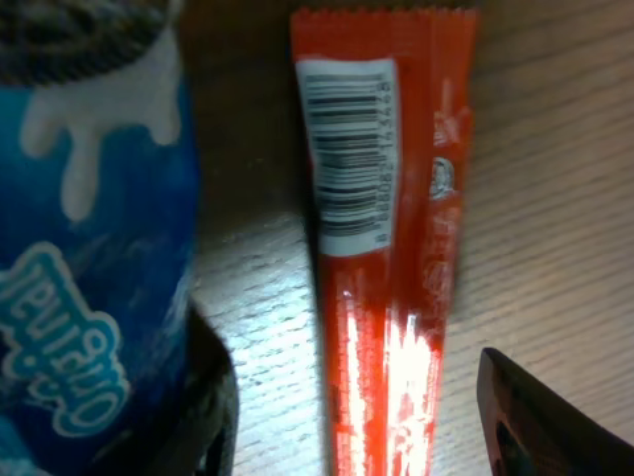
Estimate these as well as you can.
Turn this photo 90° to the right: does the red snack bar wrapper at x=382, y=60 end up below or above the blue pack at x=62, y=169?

below

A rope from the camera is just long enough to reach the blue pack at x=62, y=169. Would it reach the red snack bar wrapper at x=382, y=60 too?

no

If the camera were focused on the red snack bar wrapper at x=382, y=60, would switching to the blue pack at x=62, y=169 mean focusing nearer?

yes

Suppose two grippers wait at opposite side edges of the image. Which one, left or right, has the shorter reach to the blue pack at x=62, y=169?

left

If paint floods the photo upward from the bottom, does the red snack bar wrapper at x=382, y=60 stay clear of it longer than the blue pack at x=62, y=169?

yes

